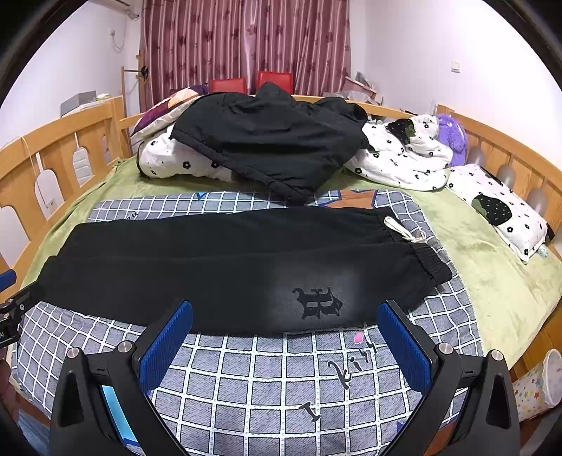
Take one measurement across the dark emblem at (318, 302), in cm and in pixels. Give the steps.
Physical size ≈ 6.4 cm
Endpoints: (299, 303), (342, 301)
Size in the image = √((342 − 299)² + (303 − 301)²) = 43 px
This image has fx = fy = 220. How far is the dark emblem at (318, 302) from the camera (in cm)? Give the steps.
Distance = focal length × physical size / size in the image = 220 × 6.4 / 43 = 32.7 cm
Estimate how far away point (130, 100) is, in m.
1.599
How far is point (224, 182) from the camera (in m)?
0.660
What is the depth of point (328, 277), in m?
0.337
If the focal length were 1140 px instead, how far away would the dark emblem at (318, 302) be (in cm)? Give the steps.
Distance = focal length × physical size / size in the image = 1140 × 6.4 / 43 = 169.7 cm
